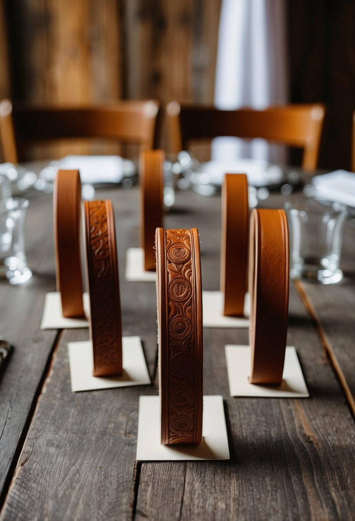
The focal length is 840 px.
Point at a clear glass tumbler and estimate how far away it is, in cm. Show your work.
Location: (316, 238)
Opposite edges: (313, 199), (319, 281)
Apparent size = sqrt((319 - 313)**2 + (281 - 199)**2) = 82 px
Physical size ~ 10.0 cm
Depth = focal length * physical size / apparent size = 840 * 10.0 / 82 = 102.4 cm
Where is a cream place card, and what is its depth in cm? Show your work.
Location: (181, 451)
Opposite edges: (138, 433), (226, 434)
Apparent size = sqrt((226 - 138)**2 + (434 - 433)**2) = 88 px
Physical size ~ 7.5 cm
Depth = focal length * physical size / apparent size = 840 * 7.5 / 88 = 71.6 cm
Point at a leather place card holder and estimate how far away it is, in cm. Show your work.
Location: (180, 362)
Opposite edges: (177, 229), (182, 459)
Apparent size = sqrt((182 - 177)**2 + (459 - 229)**2) = 230 px
Physical size ~ 18.8 cm
Depth = focal length * physical size / apparent size = 840 * 18.8 / 230 = 68.7 cm
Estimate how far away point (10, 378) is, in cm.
78.6
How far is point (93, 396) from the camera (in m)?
0.766
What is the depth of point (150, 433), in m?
0.721
